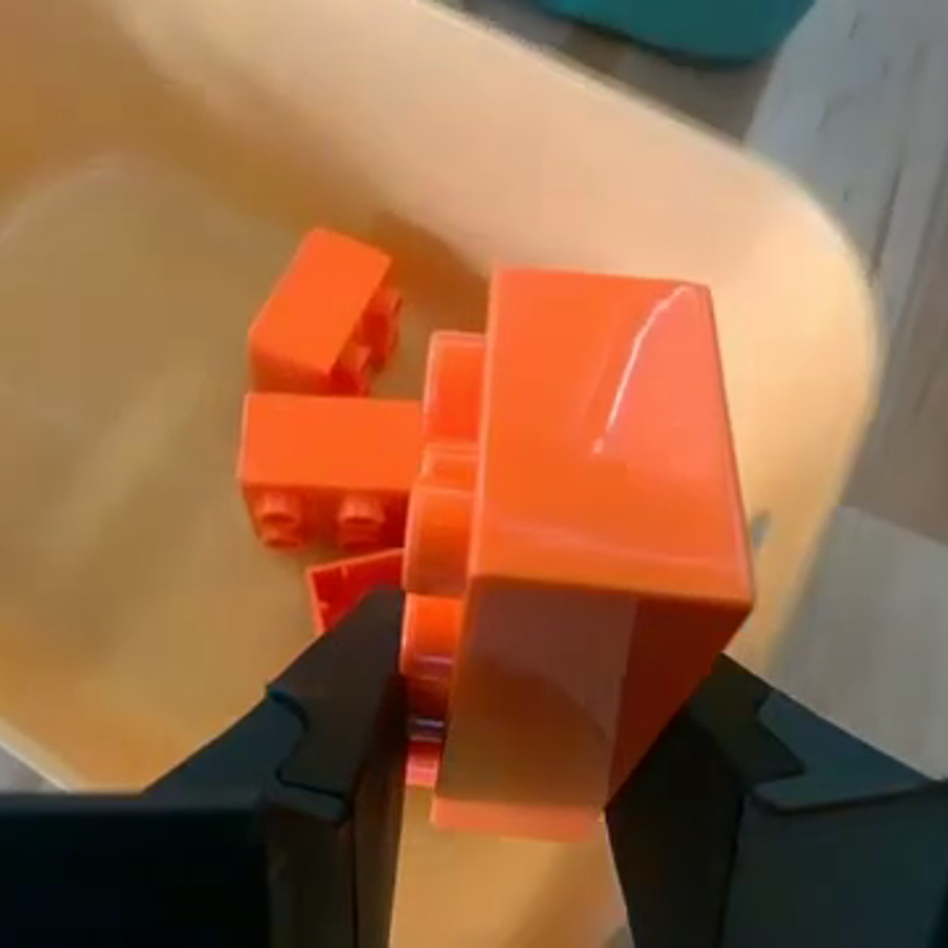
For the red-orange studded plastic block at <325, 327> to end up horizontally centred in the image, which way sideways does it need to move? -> Right
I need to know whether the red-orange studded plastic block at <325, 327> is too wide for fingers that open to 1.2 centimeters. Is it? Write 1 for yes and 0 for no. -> 1
